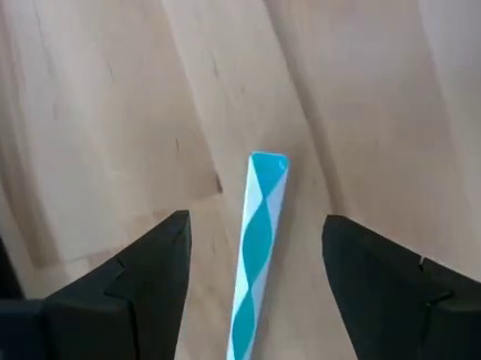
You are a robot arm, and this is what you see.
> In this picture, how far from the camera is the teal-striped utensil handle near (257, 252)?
13.1 cm.
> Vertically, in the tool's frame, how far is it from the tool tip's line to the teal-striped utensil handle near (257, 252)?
Down by 2.0 cm.
